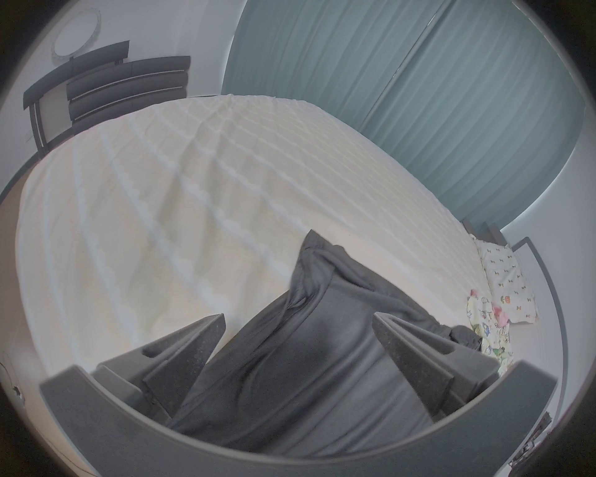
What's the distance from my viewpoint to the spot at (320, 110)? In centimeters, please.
88.4 cm

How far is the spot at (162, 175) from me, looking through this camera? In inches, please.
7.4 in

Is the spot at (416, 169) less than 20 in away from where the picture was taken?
No

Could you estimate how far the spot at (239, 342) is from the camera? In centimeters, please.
12.5 cm

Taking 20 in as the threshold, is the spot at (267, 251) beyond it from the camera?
No

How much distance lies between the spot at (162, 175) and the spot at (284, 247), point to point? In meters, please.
0.215 m

